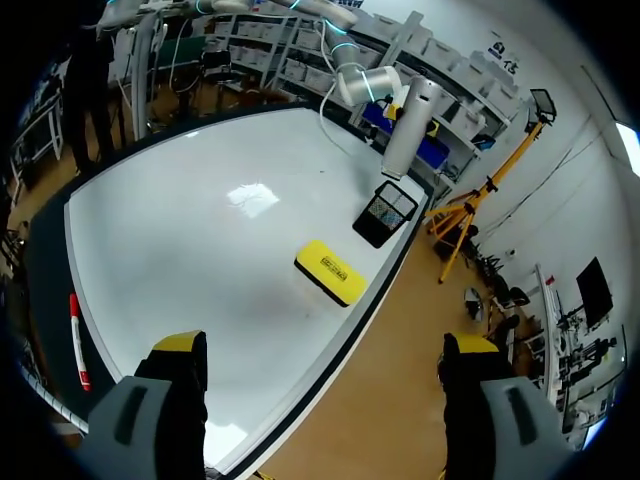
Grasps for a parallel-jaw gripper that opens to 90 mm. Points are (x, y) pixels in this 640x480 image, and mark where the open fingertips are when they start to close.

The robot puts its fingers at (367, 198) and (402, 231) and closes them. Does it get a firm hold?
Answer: Yes

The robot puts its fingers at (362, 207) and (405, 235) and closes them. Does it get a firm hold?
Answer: No

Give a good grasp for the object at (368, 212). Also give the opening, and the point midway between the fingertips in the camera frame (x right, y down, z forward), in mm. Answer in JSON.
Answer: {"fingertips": [[372, 192], [408, 223]], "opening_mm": 90, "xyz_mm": [122, -69, 379]}

